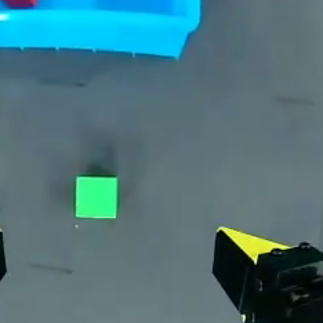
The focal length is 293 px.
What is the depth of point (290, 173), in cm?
22.4
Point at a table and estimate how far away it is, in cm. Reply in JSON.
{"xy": [318, 155], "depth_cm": 22.5}
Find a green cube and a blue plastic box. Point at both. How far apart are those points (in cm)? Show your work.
Green cube: pixel (98, 196), depth ≈ 20.2 cm
Blue plastic box: pixel (63, 33), depth ≈ 21.5 cm
Difference across the image ≈ 12.5 cm
Depth difference = 21.5 - 20.2 = 1.3 cm
Distance = sqrt(difference across the image^2 + depth difference^2) = sqrt(12.5^2 + 1.3^2) = 12.6 cm
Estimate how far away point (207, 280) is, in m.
0.215
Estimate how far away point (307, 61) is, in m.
0.238
